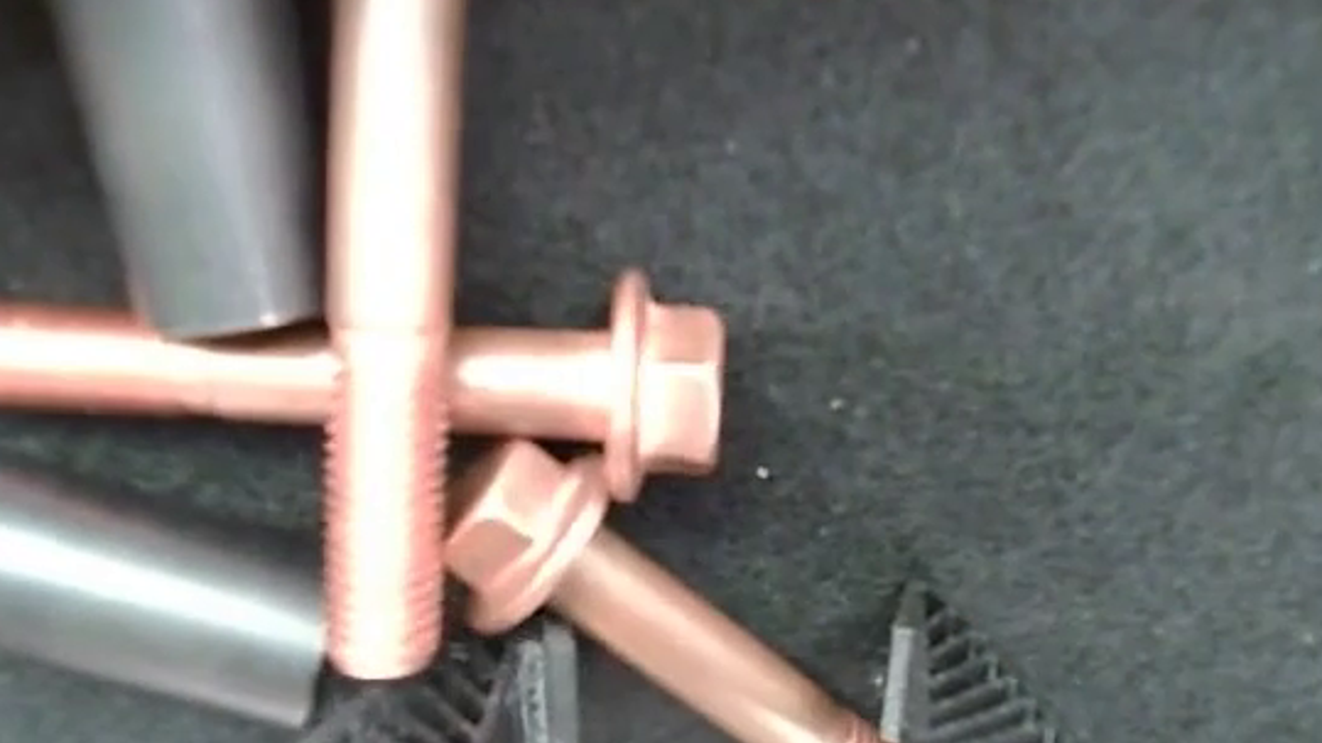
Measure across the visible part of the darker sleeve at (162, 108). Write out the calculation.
True span ≈ 2.0 cm
Edge pixels: (83, 129), (304, 72)
Apparent span = √((304 - 83)² + (129 - 72)²) = 228 px
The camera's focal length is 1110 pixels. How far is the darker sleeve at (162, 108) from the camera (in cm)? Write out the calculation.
Distance = focal length × true span / apparent span = 1110 × 2.0 / 228 = 9.7 cm
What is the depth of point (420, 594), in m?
0.113
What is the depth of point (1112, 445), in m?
0.125
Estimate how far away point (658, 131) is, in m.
0.112
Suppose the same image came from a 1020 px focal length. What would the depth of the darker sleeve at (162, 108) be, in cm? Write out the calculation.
Distance = focal length × true span / apparent span = 1020 × 2.0 / 228 = 8.9 cm
